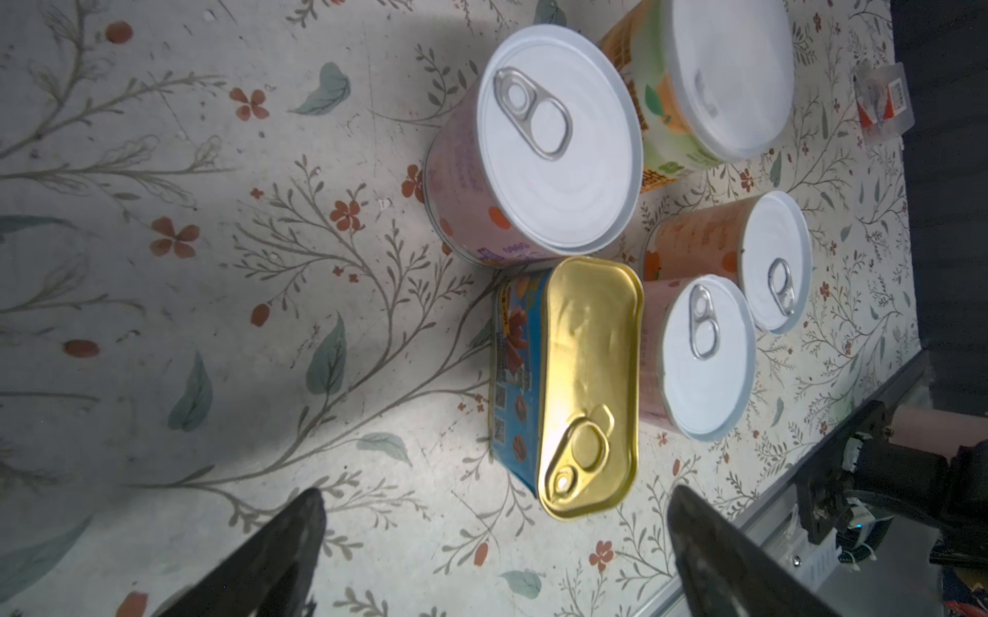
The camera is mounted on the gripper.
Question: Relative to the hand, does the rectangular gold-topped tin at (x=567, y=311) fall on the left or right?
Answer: right

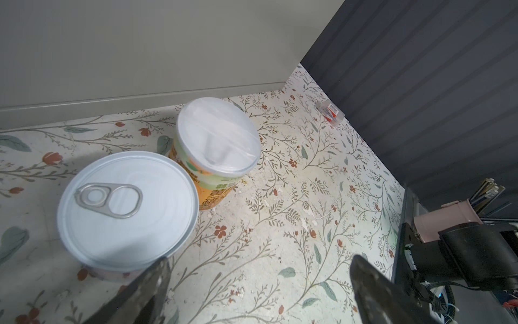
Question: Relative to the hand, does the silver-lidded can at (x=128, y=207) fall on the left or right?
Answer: left

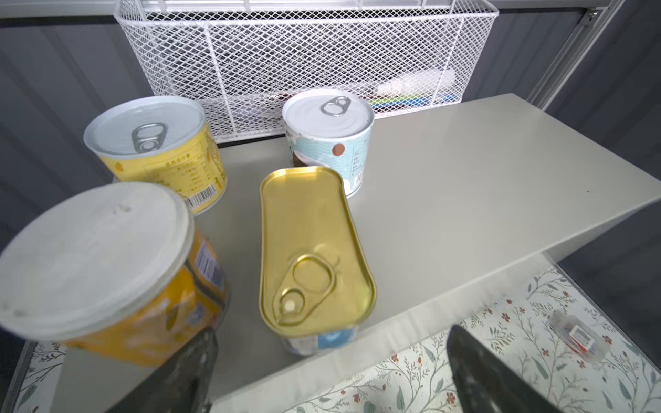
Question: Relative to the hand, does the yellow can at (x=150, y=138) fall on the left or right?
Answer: left

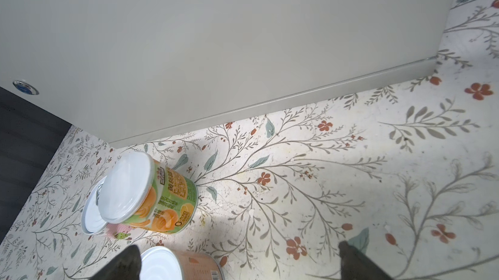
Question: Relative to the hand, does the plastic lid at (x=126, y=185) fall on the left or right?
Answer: left

